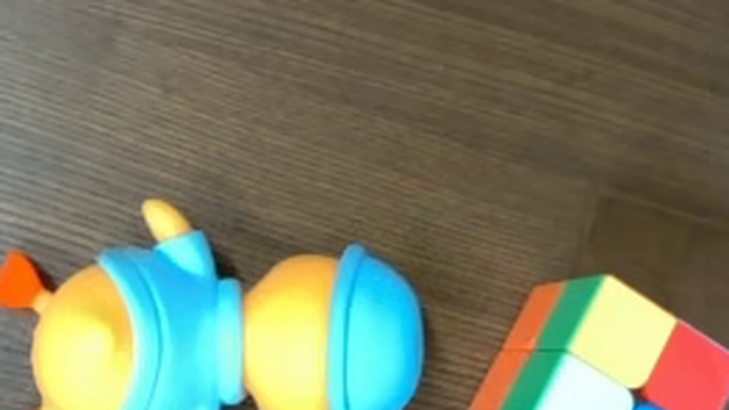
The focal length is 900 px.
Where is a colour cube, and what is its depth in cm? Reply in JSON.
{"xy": [605, 394], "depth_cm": 24.2}
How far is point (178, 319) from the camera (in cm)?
22.7
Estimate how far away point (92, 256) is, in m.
0.27
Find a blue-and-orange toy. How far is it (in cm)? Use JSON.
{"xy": [162, 342], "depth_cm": 22.3}
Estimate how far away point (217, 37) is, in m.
0.28
